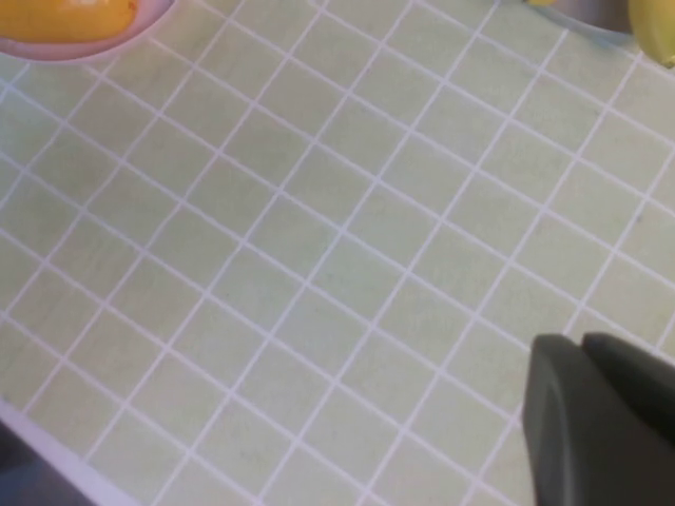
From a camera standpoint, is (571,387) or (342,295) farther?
(342,295)

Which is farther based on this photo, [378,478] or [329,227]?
[329,227]

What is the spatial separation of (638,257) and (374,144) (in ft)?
0.597

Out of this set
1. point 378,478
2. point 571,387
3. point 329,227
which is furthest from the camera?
point 329,227

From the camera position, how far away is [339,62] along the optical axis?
44.5 cm

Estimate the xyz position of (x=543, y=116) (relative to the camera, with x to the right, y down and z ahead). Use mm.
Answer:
(139, -100, 430)

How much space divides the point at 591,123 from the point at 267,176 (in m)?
0.218

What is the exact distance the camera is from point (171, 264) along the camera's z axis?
0.414 meters

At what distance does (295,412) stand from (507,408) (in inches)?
5.01

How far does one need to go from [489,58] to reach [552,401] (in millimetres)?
392

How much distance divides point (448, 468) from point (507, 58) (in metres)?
0.274

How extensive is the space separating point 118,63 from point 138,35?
24mm

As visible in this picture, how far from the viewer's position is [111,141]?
438 mm

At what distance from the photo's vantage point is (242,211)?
16.66 inches

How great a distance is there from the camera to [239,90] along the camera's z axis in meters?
0.443

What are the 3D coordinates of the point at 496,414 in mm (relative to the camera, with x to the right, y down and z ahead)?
(96, 89, 384)

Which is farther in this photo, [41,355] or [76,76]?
[76,76]

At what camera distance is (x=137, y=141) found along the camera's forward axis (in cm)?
43.5

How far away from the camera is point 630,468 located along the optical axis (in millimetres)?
75

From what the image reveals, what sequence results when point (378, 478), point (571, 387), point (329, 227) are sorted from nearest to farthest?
point (571, 387) → point (378, 478) → point (329, 227)

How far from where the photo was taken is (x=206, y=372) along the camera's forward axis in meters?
0.397

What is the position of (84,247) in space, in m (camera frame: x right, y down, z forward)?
(-0.162, -0.013, 0.416)

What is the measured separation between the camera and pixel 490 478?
375 mm
